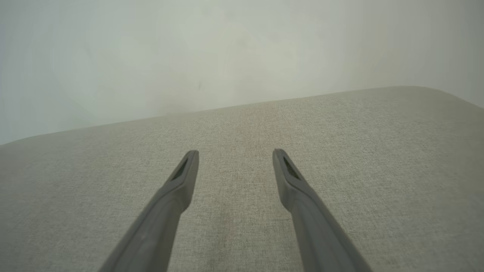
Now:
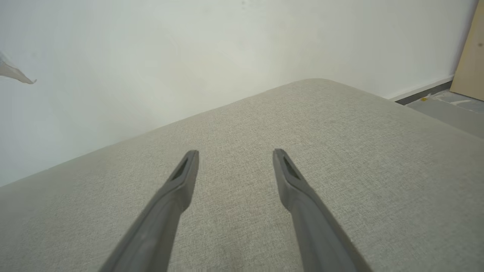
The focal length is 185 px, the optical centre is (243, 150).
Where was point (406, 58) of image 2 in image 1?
out of view
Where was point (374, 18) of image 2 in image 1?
out of view
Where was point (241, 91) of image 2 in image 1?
[315, 82]
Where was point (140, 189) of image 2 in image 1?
[196, 204]
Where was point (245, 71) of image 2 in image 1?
[329, 59]
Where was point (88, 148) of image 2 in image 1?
[131, 113]
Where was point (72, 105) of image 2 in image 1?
[123, 62]
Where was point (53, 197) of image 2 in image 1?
[83, 176]
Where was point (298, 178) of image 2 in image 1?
on the gripper
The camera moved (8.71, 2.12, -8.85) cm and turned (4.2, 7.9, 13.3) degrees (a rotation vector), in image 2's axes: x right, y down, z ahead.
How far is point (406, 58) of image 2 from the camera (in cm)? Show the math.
Same point in image 1: out of view, so can't triangulate
Depth by eye ~ 67.1 cm
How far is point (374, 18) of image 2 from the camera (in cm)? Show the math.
Same point in image 1: out of view, so can't triangulate
Depth by eye ~ 57.9 cm
